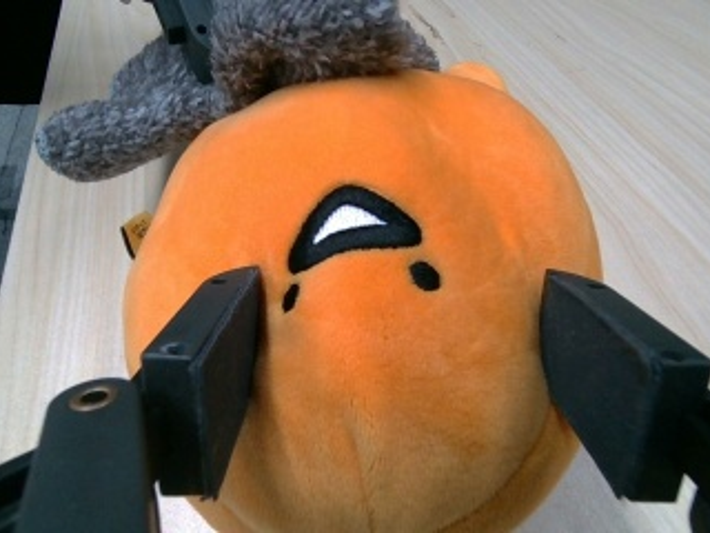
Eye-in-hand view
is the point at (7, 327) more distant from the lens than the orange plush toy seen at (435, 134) Yes
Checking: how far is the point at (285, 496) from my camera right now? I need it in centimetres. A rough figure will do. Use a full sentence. Measured from the camera, the point at (285, 496) is 8 cm away.
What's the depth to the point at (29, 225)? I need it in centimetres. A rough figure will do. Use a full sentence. The point at (29, 225) sits 22 cm from the camera.
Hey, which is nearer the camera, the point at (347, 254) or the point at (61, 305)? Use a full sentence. Measured from the camera, the closer of the point at (347, 254) and the point at (61, 305) is the point at (347, 254).
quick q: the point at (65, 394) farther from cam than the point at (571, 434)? No
